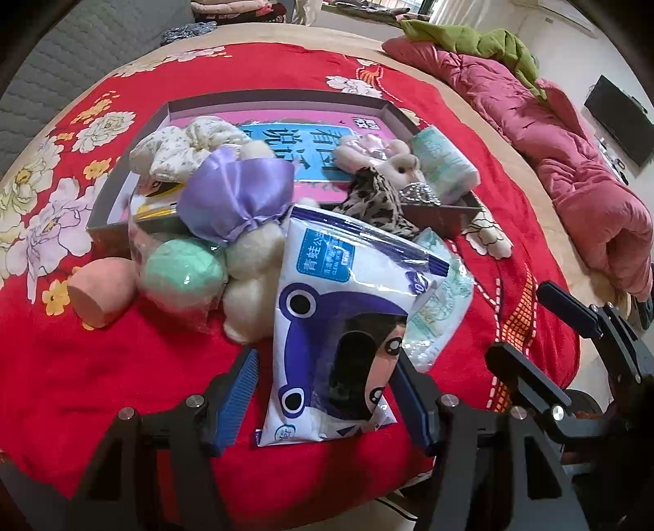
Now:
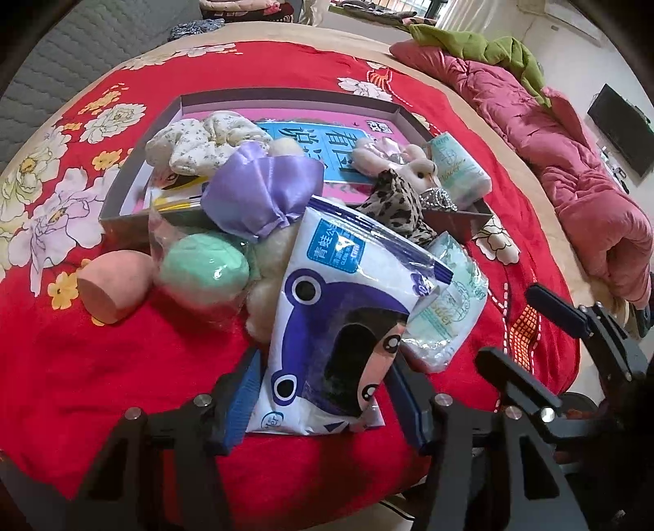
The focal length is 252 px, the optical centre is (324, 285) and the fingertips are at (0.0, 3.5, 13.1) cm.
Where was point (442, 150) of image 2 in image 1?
[427, 143]
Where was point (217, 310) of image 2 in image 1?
[191, 313]
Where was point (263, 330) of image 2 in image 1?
[242, 331]
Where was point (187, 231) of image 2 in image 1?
[166, 238]
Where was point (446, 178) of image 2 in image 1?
[432, 172]
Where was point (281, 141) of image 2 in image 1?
[251, 144]
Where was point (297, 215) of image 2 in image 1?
[266, 217]
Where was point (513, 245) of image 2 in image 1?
[505, 239]
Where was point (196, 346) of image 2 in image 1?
[179, 348]
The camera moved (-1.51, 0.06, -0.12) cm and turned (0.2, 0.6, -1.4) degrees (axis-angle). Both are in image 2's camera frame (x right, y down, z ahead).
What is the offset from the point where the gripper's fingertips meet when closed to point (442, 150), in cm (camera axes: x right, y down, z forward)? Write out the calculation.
Same point in image 1: (427, 143)
Lens distortion: too large to triangulate
Depth ≈ 19.5 cm
Right of the camera ≈ 11.3 cm
Down from the camera ≈ -12.9 cm
From the fingertips = (right, down, depth) - fingertips = (11.3, -12.9, 19.5) - (0.0, 3.5, 13.1) = (11.3, -16.4, 6.4) cm
If I closed now, would that point be between the fingertips? no
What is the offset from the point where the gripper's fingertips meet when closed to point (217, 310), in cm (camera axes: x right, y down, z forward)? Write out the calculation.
Same point in image 1: (191, 313)
Lens distortion: too large to triangulate
Depth ≈ 11.7 cm
Right of the camera ≈ -5.3 cm
Down from the camera ≈ 1.2 cm
From the fingertips = (right, down, depth) - fingertips = (-5.3, 1.2, 11.7) - (0.0, 3.5, 13.1) = (-5.3, -2.3, -1.4) cm
If I closed now, would that point be between the fingertips? no
